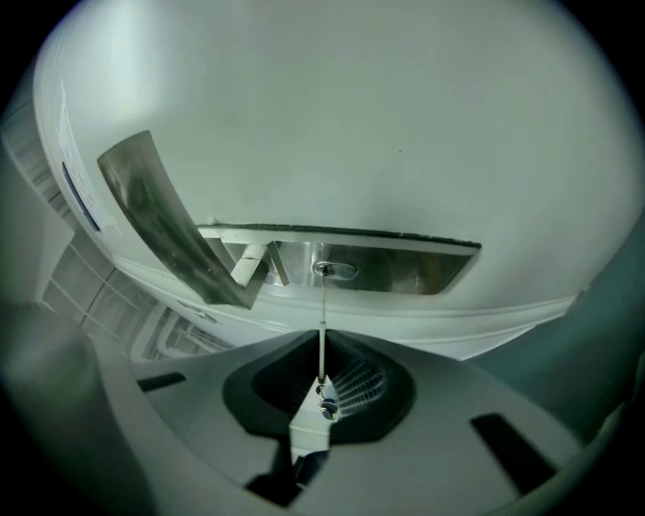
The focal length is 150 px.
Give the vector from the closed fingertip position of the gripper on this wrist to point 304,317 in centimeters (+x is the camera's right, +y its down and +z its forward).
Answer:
(-2.6, 5.3, 14.4)

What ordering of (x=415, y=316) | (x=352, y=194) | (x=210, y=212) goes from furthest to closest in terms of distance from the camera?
(x=415, y=316) → (x=210, y=212) → (x=352, y=194)

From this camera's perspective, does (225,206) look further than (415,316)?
No

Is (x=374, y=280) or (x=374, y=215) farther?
(x=374, y=280)

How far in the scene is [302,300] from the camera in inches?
8.73

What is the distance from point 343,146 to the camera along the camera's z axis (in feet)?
0.24

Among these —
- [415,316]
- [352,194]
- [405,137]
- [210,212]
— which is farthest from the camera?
[415,316]

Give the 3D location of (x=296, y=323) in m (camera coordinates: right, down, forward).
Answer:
(-0.050, 0.122, 0.263)

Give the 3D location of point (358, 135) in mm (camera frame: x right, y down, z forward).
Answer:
(18, -65, 68)

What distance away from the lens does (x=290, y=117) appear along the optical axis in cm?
6.4

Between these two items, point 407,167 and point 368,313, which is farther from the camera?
point 368,313

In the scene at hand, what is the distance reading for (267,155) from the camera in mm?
81

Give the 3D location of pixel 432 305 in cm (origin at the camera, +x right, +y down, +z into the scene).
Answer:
(15.7, 7.2, 18.7)

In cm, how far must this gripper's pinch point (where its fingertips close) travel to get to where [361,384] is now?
5.2

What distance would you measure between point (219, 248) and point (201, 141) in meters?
0.10

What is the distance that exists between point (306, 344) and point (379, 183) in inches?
4.25

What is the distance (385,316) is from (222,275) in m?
0.23

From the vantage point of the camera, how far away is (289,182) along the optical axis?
0.307 ft

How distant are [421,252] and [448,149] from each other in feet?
0.24

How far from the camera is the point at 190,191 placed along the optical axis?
0.342ft

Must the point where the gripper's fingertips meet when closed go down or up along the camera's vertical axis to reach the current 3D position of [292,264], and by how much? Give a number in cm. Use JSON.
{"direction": "up", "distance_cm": 4.6}

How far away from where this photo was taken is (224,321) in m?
0.52

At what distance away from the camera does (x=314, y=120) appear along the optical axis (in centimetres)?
6.5

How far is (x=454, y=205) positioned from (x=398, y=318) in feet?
0.65

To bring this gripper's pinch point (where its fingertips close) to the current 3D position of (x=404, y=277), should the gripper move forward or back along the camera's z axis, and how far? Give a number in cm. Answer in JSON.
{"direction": "forward", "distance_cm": 2.3}

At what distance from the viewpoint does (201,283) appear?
7.7cm

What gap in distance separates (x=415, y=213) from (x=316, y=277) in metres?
0.10
